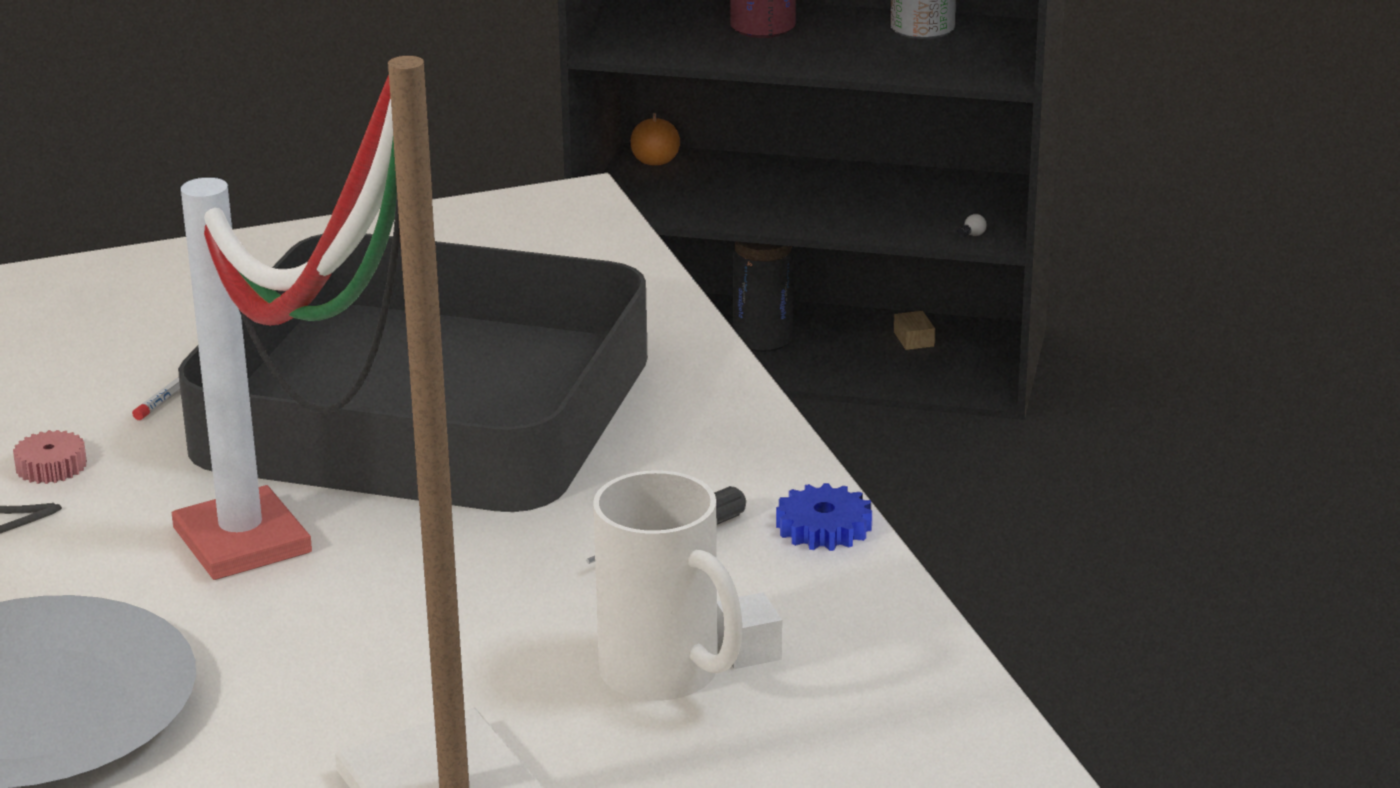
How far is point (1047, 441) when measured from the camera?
3.095 meters

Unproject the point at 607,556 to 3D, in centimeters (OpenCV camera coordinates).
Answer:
(-5.1, 8.9, 146.9)

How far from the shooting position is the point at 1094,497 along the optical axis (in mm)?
2984

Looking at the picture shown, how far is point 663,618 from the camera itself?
147.4 cm

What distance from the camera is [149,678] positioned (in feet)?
4.942

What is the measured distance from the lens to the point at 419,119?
1220mm

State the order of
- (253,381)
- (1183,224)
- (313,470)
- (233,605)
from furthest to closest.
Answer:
(1183,224)
(253,381)
(313,470)
(233,605)

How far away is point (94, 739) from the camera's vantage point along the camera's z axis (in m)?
1.460

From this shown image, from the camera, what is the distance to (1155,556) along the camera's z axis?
2874mm

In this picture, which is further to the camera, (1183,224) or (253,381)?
(1183,224)

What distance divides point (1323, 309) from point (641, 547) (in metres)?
2.104

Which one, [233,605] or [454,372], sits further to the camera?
[454,372]

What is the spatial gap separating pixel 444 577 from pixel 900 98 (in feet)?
6.523

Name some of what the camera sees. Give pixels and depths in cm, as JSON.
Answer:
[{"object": "block", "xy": [755, 631], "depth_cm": 151.9}, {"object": "mug", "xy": [661, 586], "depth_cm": 146.4}]

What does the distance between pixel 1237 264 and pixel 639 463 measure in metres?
1.926

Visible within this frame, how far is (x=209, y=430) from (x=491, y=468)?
0.176 m

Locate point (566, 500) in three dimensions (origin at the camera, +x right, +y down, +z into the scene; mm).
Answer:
(-84, 67, 1692)

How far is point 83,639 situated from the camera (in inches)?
60.88
